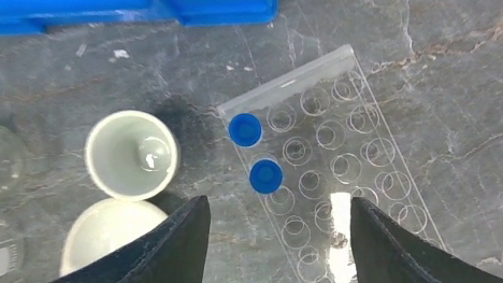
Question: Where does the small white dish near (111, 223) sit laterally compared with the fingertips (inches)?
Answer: 3.6 inches left

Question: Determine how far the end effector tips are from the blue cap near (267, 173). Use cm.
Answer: about 1.9 centimeters

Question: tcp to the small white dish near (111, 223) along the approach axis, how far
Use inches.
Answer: about 1.4 inches

